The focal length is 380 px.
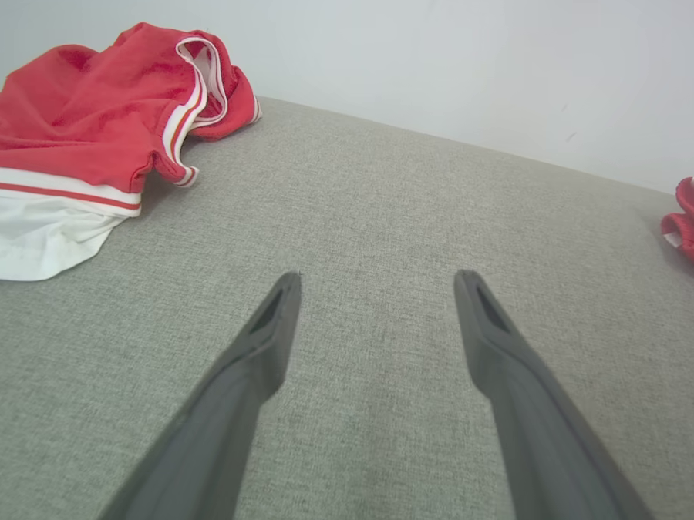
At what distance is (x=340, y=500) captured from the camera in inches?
5.76

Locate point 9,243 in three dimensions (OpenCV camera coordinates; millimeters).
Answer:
(-179, -9, 204)

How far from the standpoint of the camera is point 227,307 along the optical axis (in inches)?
7.94

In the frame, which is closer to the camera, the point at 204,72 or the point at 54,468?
the point at 54,468

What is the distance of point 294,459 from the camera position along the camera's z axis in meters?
0.155

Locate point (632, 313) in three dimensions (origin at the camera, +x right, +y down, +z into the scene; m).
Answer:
(0.187, 0.035, 0.227)

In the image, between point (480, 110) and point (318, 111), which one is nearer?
point (318, 111)

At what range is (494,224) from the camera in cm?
28.1

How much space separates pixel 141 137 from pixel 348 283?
16.9 cm

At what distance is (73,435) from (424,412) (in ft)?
0.494

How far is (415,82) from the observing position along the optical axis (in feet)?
1.916

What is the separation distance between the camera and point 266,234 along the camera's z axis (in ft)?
0.802

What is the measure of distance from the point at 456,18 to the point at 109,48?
0.441 metres

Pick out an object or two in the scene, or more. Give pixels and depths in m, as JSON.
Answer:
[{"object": "pale wall", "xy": [496, 55], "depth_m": 0.540}]

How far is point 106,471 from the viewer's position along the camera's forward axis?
0.147 metres

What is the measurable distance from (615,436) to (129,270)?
0.271 m

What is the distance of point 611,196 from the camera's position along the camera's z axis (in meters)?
0.370

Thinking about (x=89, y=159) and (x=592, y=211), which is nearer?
(x=89, y=159)
